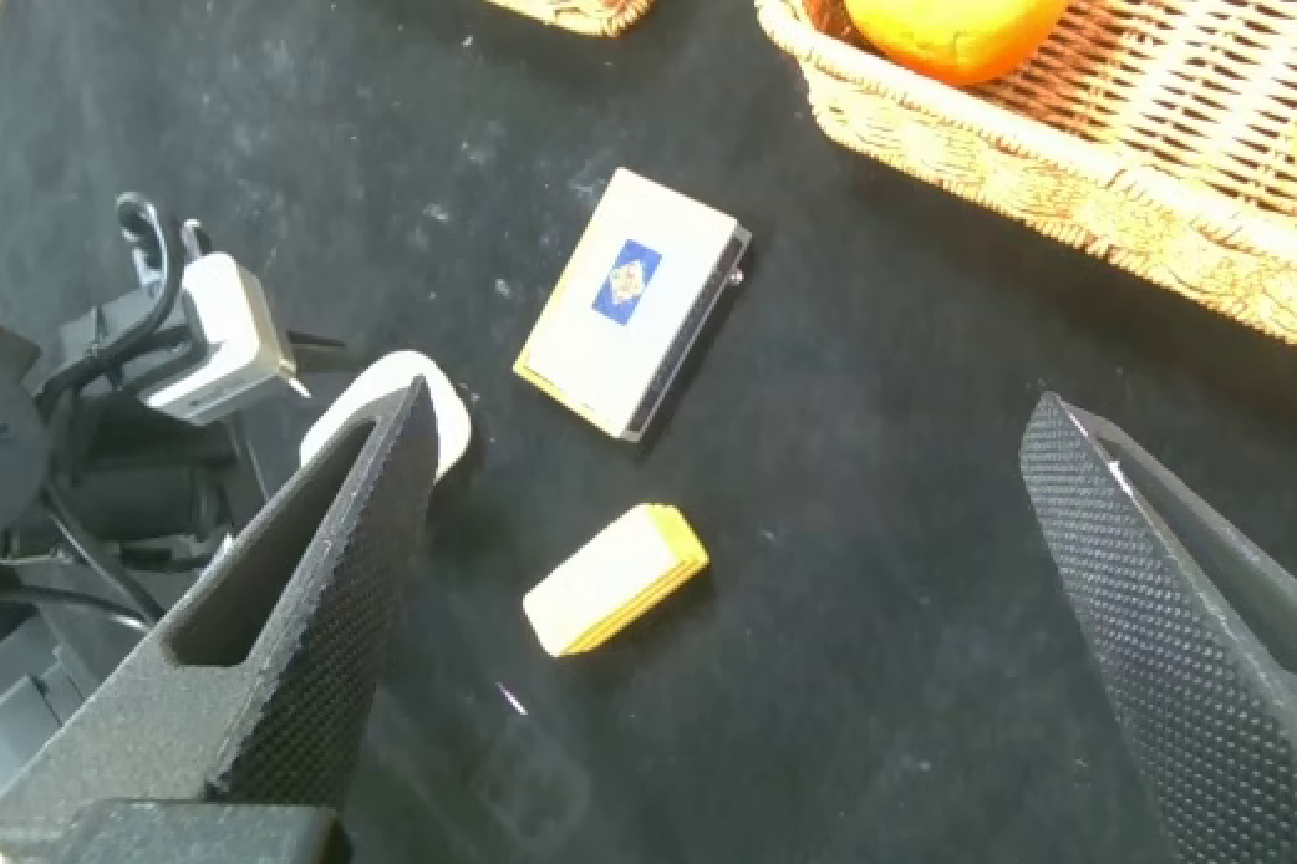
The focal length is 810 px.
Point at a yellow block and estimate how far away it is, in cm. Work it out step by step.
Pixel: (616, 578)
Edge pixels: (537, 637), (689, 523)
Size in pixels = √((689 − 537)² + (637 − 523)²) = 190 px
Physical size ≈ 7.3 cm
Depth = focal length × physical size / size in pixels = 810 × 7.3 / 190 = 31.1 cm
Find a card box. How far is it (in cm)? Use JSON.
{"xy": [631, 300], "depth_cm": 33.1}
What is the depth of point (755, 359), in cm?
32.2
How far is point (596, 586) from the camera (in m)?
0.305
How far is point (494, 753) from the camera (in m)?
0.351
